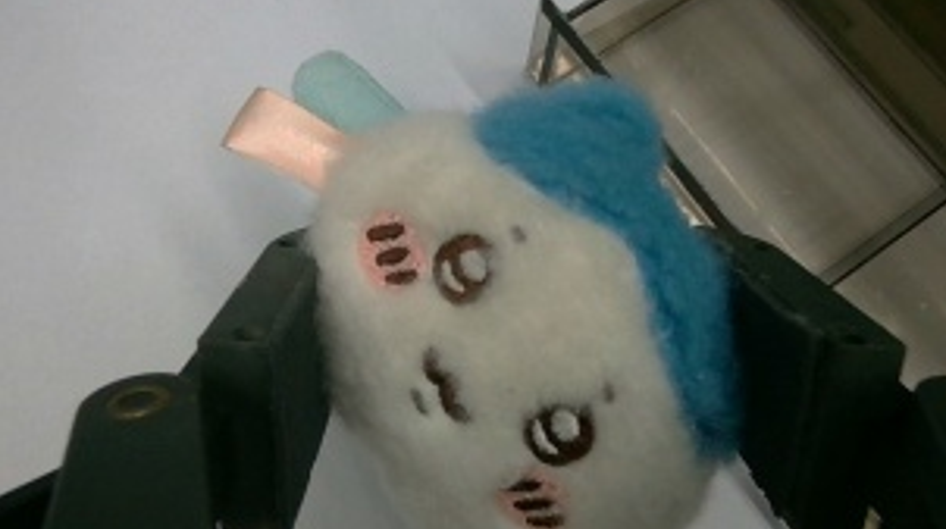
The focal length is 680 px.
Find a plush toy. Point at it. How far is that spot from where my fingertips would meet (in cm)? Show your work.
Where the fingertips would meet: at (510, 273), depth ≈ 11.2 cm
Plush toy: at (524, 320), depth ≈ 6.4 cm
Forward = object depth - fingertip depth = 6.4 - 11.2 = -4.8 cm
Right of the fingertips ≈ -0.2 cm
Down from the fingertips ≈ 0.2 cm
Distance = √(forward² + right² + down²) = √((-4.8)² + (-0.2)² + 0.2²) = 4.8 cm
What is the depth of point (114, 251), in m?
0.152
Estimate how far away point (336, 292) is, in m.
0.072
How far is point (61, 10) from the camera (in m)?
0.169
